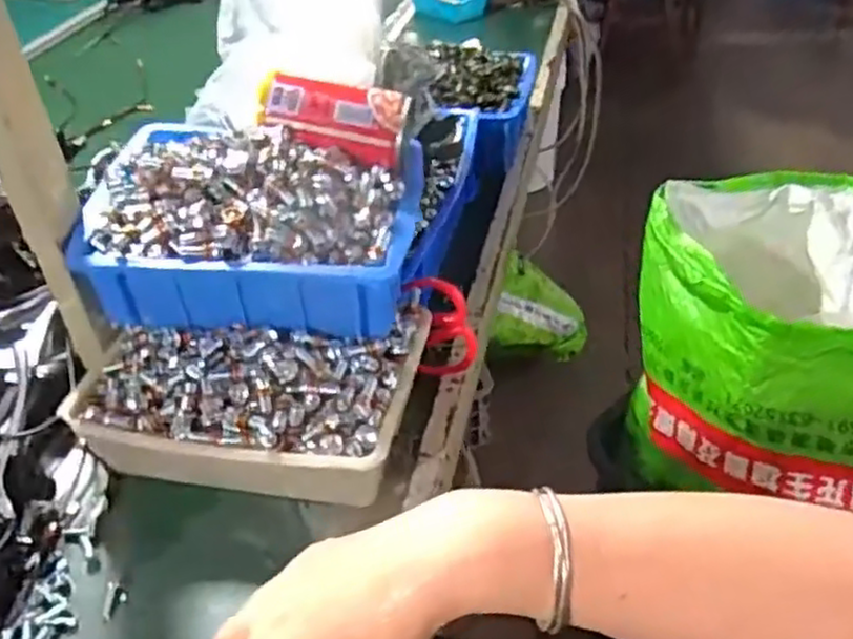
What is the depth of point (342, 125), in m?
0.568
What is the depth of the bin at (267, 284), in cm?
60.2
